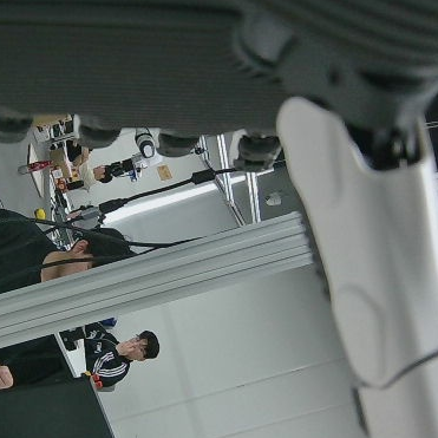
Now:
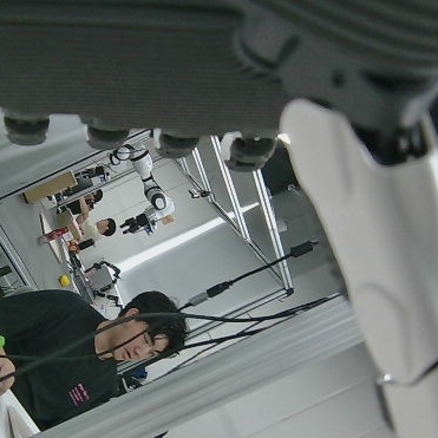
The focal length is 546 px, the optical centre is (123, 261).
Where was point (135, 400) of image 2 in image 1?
out of view
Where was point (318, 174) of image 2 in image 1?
on the gripper
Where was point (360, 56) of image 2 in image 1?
on the gripper
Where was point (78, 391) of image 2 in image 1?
hidden
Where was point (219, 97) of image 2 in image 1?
on the gripper
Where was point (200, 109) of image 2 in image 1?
on the gripper
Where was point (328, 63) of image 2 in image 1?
on the gripper
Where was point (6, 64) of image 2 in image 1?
on the gripper
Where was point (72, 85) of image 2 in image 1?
on the gripper
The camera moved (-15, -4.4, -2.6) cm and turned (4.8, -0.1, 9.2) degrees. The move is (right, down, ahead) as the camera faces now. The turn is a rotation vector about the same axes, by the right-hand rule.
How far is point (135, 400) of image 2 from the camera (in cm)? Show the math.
Match in image 1: out of view, so can't triangulate
Estimated depth ≈ 67.3 cm
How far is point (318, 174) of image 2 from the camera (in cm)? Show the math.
Match in image 1: it moves with the camera, so can't triangulate
Estimated depth ≈ 8.9 cm
